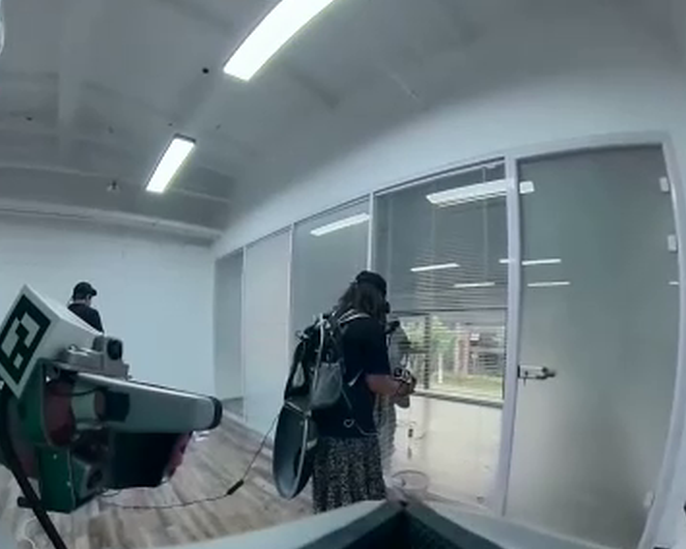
Pixel (213, 310): less than 10 metres from camera? yes
Pixel (534, 145): less than 1 metre from camera? no
Pixel (366, 190): less than 2 metres from camera? no
